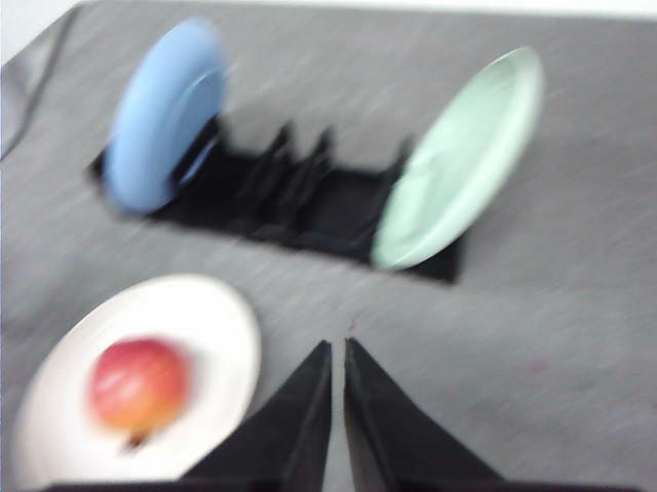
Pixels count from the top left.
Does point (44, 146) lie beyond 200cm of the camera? no
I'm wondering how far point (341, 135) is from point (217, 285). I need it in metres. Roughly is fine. ~0.25m
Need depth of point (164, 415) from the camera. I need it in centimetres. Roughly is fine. ~36cm
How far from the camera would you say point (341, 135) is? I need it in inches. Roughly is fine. ~23in
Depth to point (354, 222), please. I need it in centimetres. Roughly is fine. ~50cm
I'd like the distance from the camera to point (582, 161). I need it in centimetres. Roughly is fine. ~51cm
